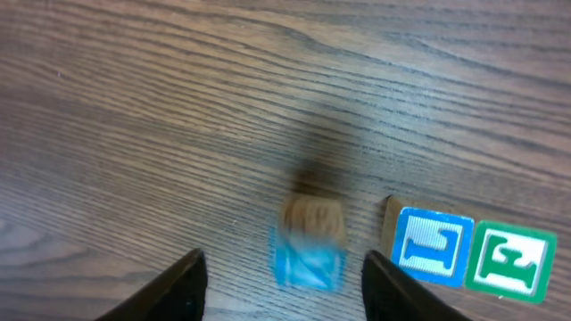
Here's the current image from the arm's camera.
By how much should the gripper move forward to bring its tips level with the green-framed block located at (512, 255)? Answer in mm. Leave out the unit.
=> 18
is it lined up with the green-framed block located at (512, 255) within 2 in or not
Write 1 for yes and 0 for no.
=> 0
